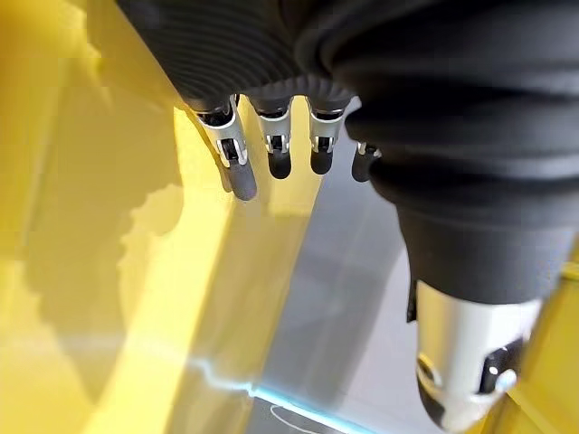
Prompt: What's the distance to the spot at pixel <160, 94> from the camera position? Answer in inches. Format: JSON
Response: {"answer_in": 3.9}

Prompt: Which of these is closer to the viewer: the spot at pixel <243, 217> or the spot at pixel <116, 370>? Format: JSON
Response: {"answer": "spot at pixel <116, 370>"}

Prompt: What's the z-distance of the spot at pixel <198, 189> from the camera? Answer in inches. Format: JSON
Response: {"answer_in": 5.7}

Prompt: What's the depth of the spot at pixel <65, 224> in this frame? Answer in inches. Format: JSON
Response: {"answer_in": 3.2}

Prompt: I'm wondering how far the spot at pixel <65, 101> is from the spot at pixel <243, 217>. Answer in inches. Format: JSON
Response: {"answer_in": 5.6}

